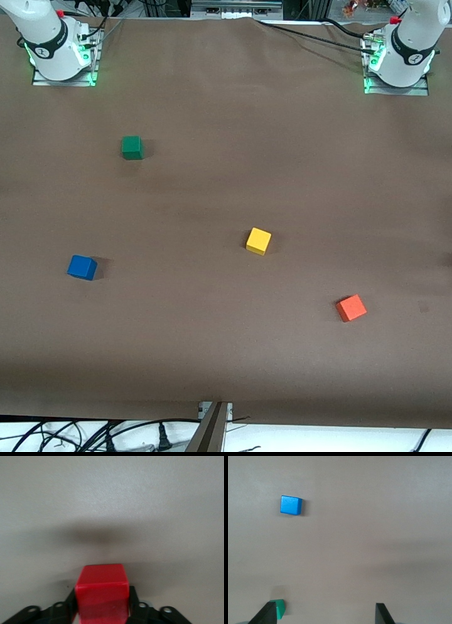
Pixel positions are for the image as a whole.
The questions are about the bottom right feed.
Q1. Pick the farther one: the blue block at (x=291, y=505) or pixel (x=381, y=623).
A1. the blue block at (x=291, y=505)

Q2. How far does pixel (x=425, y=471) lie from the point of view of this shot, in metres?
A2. 0.520 metres

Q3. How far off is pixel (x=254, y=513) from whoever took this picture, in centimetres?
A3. 53.1 centimetres

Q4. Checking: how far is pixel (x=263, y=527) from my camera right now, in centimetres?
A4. 54.0 centimetres

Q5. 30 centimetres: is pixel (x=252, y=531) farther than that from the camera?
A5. yes

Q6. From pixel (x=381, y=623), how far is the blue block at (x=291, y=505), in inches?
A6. 16.9 inches

